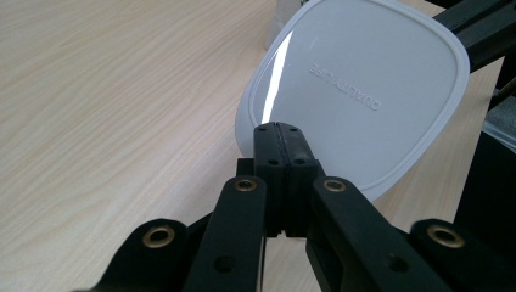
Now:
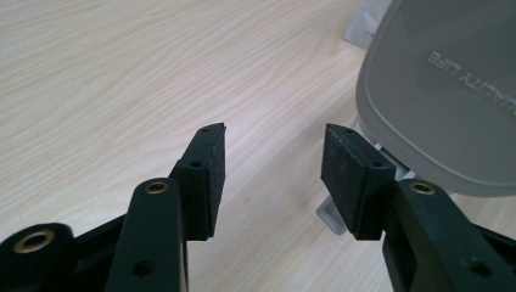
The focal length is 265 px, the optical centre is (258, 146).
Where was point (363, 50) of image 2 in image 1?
hidden
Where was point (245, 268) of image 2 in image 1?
out of view
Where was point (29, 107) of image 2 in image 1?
out of view
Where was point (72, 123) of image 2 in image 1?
out of view
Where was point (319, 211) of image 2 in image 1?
hidden
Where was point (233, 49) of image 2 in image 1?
[150, 73]
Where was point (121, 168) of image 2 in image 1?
[28, 224]
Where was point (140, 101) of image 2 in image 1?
[49, 145]
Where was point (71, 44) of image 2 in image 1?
out of view
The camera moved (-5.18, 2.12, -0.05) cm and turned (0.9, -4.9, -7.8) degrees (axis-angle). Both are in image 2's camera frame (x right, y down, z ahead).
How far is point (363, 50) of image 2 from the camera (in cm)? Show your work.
Same point in image 1: hidden, so can't triangulate
Estimated depth ≈ 31.3 cm
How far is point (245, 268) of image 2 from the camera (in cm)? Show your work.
Same point in image 1: out of view, so can't triangulate
Estimated depth ≈ 17.9 cm
